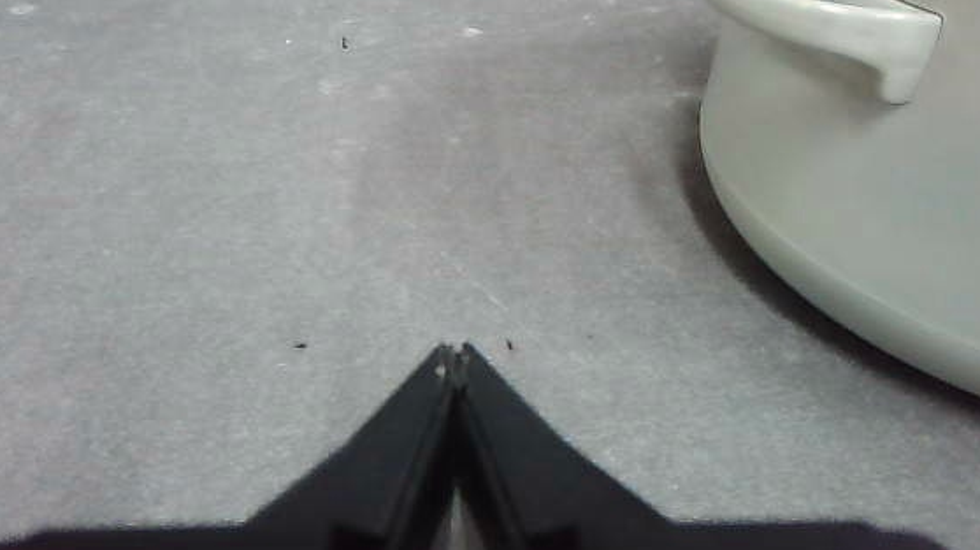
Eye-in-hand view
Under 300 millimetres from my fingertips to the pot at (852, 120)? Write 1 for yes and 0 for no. 1
